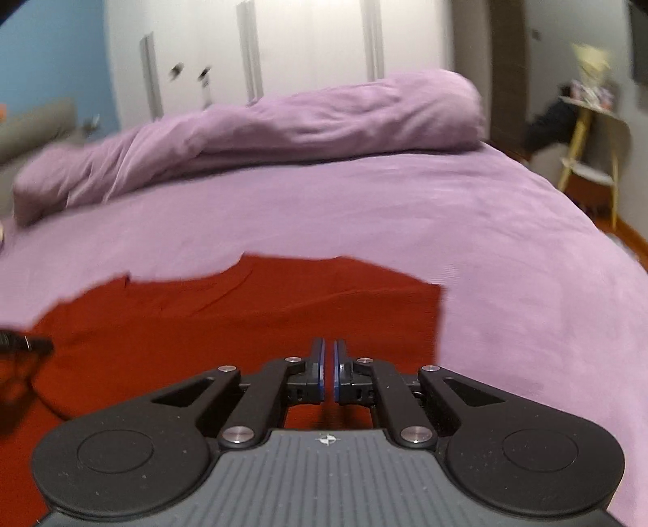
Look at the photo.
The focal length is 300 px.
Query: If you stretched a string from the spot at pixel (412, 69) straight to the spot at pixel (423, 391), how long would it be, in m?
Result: Around 2.052 m.
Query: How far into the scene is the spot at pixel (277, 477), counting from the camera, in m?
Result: Around 0.044 m.
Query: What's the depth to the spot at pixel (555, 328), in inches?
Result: Around 7.3 in.
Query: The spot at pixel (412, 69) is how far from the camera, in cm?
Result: Around 155.1 cm.
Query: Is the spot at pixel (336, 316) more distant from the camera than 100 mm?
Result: Yes.
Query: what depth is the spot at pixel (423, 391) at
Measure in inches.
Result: Around 3.3 in.
